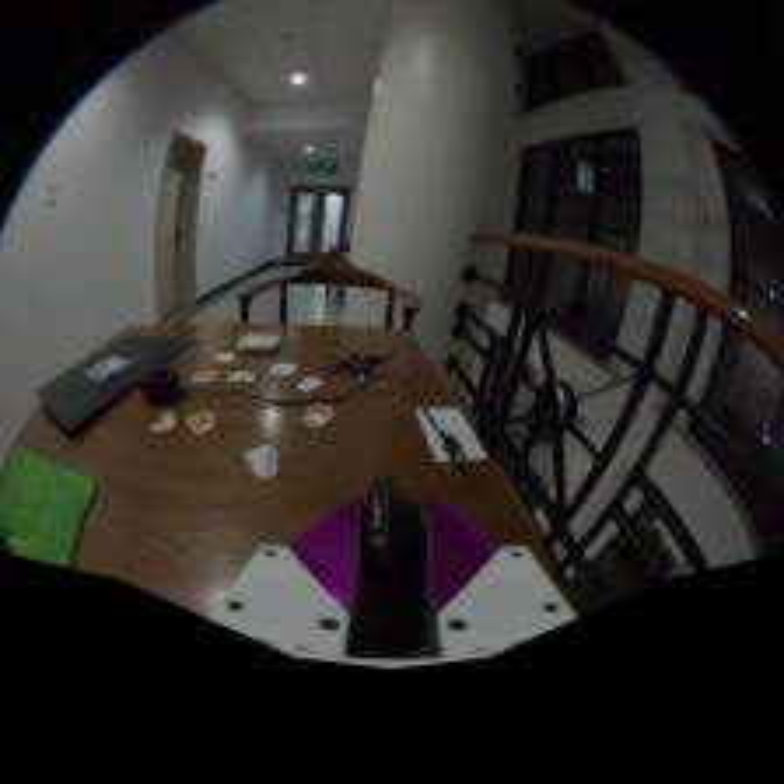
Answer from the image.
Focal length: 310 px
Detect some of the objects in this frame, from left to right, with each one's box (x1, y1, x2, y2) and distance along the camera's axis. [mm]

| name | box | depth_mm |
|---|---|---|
| black box | [144, 371, 182, 406] | 298 |
| wooden chair | [238, 242, 424, 329] | 1171 |
| white sticker | [245, 444, 276, 480] | 266 |
| white paper sheet | [416, 406, 486, 462] | 370 |

